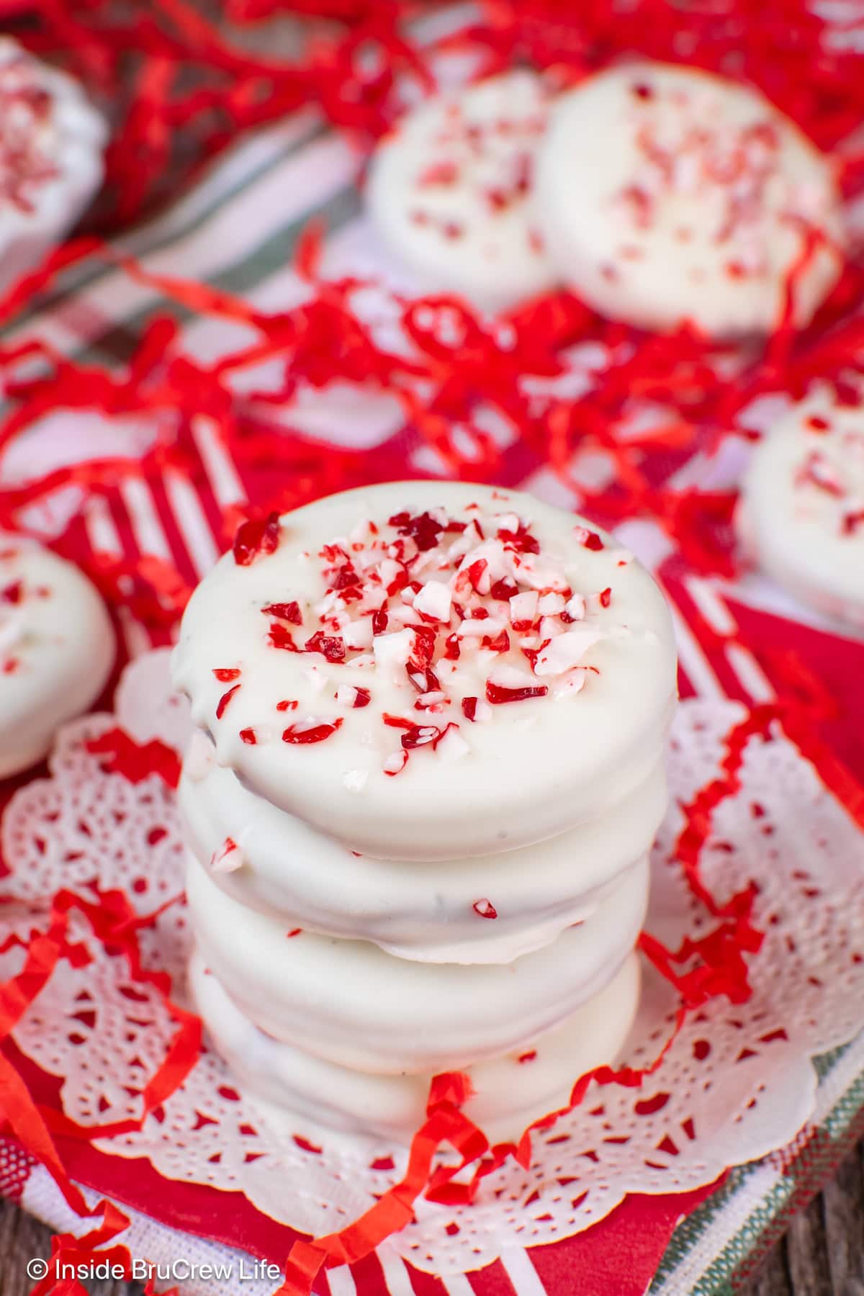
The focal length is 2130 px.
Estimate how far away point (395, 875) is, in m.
0.218
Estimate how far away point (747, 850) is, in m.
0.279
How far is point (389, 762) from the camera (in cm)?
21.3
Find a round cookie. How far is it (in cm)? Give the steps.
Position in the image: (430, 669)
Endpoints: (178, 649), (675, 688)
Size in pixels = sqrt((675 - 178)^2 + (688 - 649)^2) = 499 px
True size ≈ 5.2 cm
Distance = focal length * true size / size in pixels = 2130 * 5.2 / 499 = 22.2 cm
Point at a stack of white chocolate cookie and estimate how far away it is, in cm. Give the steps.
Position in the image: (423, 798)
Endpoints: (402, 1135), (438, 482)
Size in pixels = sqrt((438 - 402)^2 + (1135 - 482)^2) = 654 px
True size ≈ 7.0 cm
Distance = focal length * true size / size in pixels = 2130 * 7.0 / 654 = 22.8 cm
